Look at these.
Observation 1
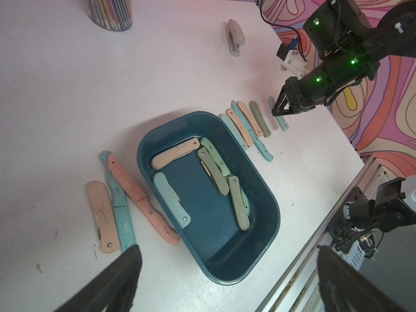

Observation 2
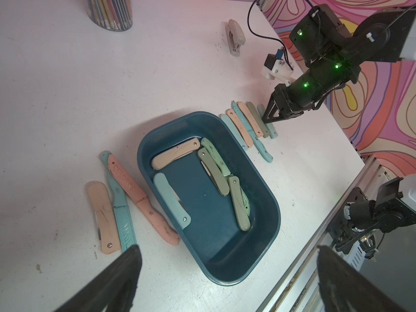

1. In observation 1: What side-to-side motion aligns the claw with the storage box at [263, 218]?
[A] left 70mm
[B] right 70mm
[B] right 70mm
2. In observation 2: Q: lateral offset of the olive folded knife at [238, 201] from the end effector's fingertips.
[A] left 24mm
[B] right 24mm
[B] right 24mm
